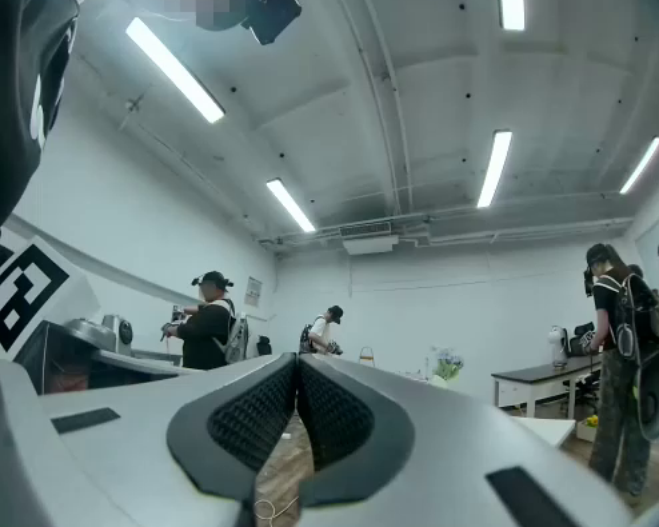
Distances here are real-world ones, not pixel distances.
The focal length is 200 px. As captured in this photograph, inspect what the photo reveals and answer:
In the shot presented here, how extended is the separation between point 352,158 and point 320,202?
3.436ft

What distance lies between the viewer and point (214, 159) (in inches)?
93.14

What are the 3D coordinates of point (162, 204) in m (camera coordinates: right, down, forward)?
(-2.227, -0.774, 2.072)

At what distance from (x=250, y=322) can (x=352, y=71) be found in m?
4.095

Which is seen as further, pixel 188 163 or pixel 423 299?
pixel 423 299

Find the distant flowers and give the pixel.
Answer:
(448, 367)

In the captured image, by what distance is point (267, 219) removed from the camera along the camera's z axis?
3.706 meters

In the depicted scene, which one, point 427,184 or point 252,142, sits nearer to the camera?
point 252,142

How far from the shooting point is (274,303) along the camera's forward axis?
4388 mm

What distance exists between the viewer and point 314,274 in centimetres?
431.7

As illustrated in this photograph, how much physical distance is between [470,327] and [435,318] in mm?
607

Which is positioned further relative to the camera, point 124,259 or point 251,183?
point 251,183

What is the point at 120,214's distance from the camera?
154.8 centimetres

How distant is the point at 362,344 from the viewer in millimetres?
3520

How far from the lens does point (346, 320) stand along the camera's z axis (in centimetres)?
376.2

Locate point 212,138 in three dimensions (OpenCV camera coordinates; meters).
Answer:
(-1.480, -1.635, 2.050)

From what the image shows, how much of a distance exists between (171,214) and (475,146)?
447.3cm

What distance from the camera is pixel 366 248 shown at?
3747 millimetres
